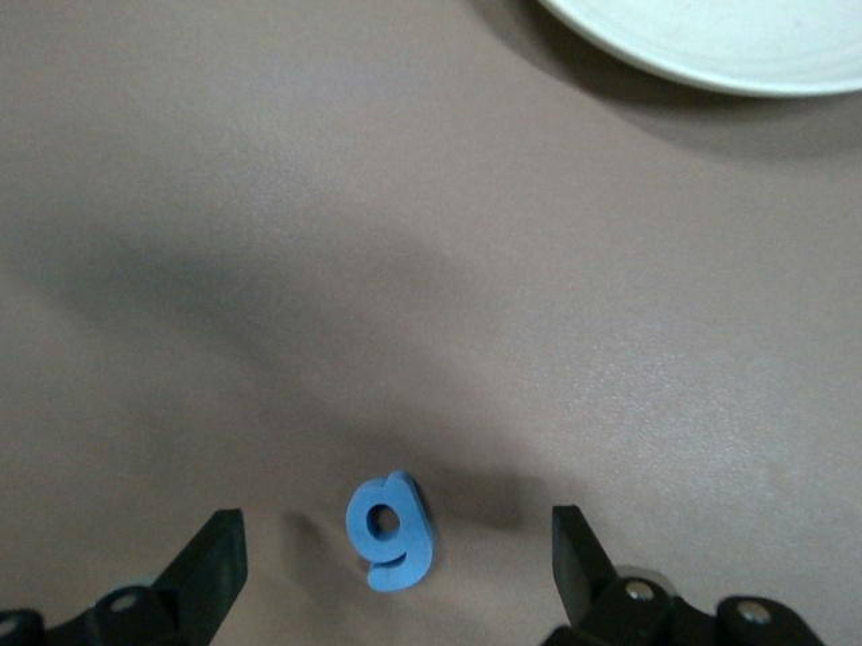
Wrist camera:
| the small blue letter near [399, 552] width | 2.4 cm |
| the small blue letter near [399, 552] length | 3.4 cm |
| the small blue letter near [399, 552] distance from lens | 16.0 cm |
